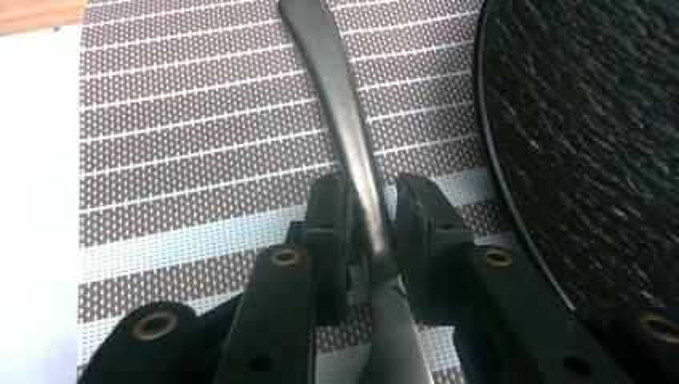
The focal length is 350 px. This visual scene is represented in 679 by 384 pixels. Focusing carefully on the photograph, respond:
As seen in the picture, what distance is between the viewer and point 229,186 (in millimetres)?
114

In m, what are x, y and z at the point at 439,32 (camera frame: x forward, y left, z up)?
(0.134, -0.039, 0.062)

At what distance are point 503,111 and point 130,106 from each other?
0.408 ft

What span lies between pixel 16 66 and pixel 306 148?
114 mm

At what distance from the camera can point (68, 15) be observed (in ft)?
0.453

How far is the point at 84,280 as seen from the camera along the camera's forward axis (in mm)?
105

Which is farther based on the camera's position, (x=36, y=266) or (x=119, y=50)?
(x=119, y=50)

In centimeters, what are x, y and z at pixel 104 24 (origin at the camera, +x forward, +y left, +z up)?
(13.6, 9.3, 6.6)

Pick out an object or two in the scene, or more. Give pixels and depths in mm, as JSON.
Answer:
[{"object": "dark metal utensil", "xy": [337, 88], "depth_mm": 124}]

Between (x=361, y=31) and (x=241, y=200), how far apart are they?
8.0 cm

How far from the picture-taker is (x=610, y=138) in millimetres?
107

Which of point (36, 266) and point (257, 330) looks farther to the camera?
point (36, 266)

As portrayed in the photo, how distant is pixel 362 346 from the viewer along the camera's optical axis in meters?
0.099

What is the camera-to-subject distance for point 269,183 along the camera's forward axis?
115mm

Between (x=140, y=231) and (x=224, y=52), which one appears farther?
(x=224, y=52)

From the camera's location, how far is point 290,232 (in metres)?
0.087

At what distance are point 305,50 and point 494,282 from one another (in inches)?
4.12

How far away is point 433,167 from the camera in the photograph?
0.116 meters
